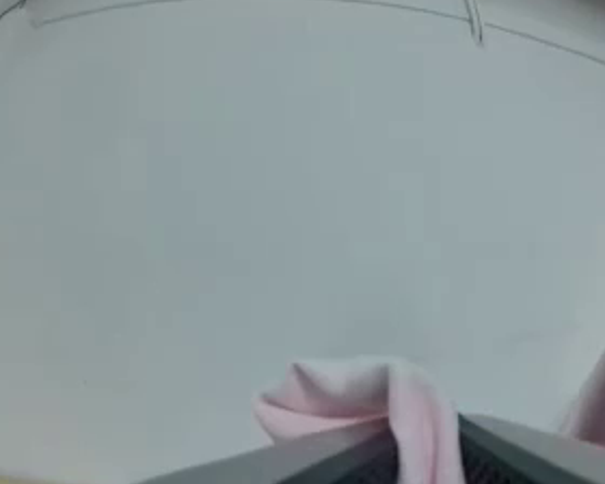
Input: what depth is the spot at <247, 355> at
Output: It's 74.0 cm away.
Input: Quick one: depth of the spot at <361, 137>?
Output: Estimated at 83.4 cm.
Input: Which lies at the greater depth: the spot at <539, 335> or the spot at <571, 42>?
Output: Farther: the spot at <571, 42>
Input: Measure the spot at <253, 35> to the spot at <361, 137>, straight line.
Output: Close to 45.3 cm.
